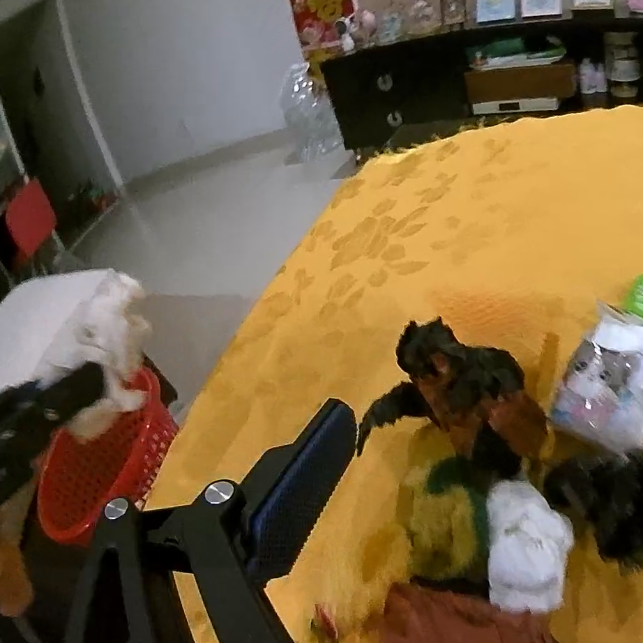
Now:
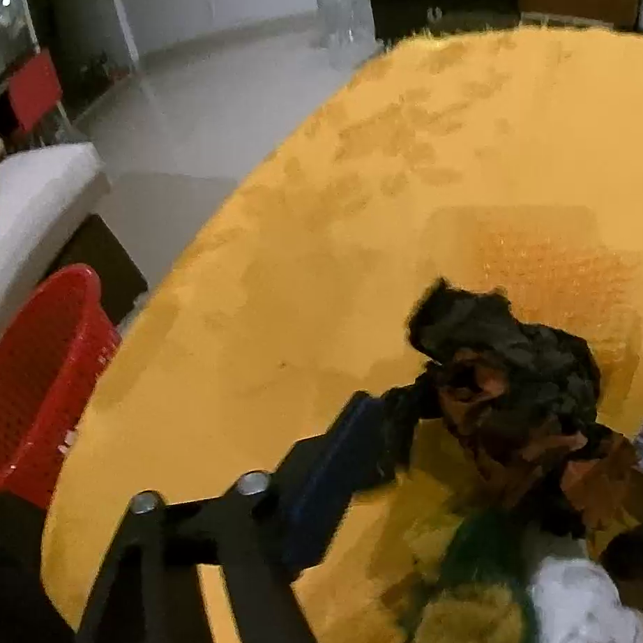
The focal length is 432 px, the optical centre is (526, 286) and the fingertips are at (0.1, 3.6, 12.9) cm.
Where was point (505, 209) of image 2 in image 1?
[460, 281]
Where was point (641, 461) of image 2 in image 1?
[553, 419]
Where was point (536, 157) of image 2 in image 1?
[479, 240]
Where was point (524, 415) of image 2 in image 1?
[467, 390]
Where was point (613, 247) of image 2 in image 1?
[543, 292]
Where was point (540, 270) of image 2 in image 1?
[488, 319]
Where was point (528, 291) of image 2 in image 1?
[478, 331]
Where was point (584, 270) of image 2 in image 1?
[521, 313]
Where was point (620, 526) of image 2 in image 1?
[551, 465]
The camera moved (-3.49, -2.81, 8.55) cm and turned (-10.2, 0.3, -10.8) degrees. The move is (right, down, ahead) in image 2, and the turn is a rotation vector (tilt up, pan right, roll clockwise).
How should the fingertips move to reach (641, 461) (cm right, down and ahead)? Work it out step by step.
Same point in image 1: (553, 419)
Lens distortion: noticeable, but triangulation still works here
Corrected for the turn = (553, 419) rotated by (10.2, -0.3, 10.8) degrees = (532, 341)
Shift in y = 341 − 461 = -120 px
Pixels from centre = 341 − 286 = 55 px
Depth = (focal length × move down − pixels from centre × move ahead) ÷ shift = (432 × (-2.81) − 55 × 8.55) ÷ (-120) = (-1213.92 − 470.25) ÷ (-120) = -1684.17 ÷ (-120) = 14.0 cm
Right of the camera ≈ 4.1 cm
Down from the camera ≈ 6.2 cm
Offset = (right, down, depth) − fingertips = (4.1, 6.2, 14.0) − (0.1, 3.6, 12.9) = (4.0, 2.6, 1.1) cm
If I closed now, would that point be between the fingertips? no
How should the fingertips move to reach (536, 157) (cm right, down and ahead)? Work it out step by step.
Same point in image 1: (479, 240)
Lens distortion: small
Corrected for the turn = (479, 240) rotated by (10.2, -0.3, 10.8) degrees = (492, 152)
Shift in x = 492 − 536 = -44 px
Pixels from centre = 492 − 526 = -34 px
Depth = (focal length × move right − pixels from centre × move ahead) ÷ shift = (432 × (-3.49) − (-34) × 8.55) ÷ (-44) = (-1507.68 − (-290.7)) ÷ (-44) = -1216.98 ÷ (-44) = 27.7 cm
Right of the camera ≈ 0.7 cm
Down from the camera ≈ -8.5 cm
Offset = (right, down, depth) − fingertips = (0.7, -8.5, 27.7) − (0.1, 3.6, 12.9) = (0.6, -12.1, 14.8) cm
If I closed now, would that point be between the fingertips? no
